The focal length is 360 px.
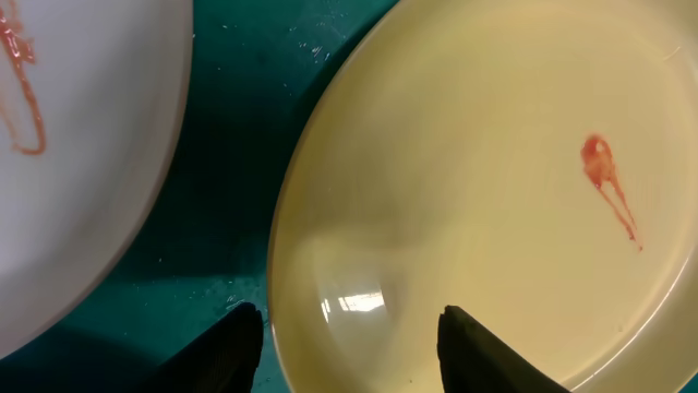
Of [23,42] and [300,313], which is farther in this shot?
[300,313]

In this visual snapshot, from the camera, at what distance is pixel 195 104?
0.308 ft

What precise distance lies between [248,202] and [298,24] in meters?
0.05

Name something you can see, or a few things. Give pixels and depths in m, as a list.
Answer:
- yellow-green plate (492, 164): 0.114 m

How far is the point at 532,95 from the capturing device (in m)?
0.11

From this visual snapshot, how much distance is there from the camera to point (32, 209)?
0.287 feet

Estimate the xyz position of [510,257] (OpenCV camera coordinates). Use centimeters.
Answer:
(5.7, 2.1, 12.7)

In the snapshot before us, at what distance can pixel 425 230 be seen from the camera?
0.12m

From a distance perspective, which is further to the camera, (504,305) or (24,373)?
(504,305)

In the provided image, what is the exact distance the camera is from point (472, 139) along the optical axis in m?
0.11

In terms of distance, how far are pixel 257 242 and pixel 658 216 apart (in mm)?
152

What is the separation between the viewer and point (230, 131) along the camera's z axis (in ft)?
0.32

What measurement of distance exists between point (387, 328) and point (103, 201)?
9.3cm

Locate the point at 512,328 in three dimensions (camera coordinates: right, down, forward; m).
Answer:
(0.063, 0.051, 0.137)

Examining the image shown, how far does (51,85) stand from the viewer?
0.08 m

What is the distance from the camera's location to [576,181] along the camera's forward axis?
0.12 m

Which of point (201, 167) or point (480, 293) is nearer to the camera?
point (201, 167)

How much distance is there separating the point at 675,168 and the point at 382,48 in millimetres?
123
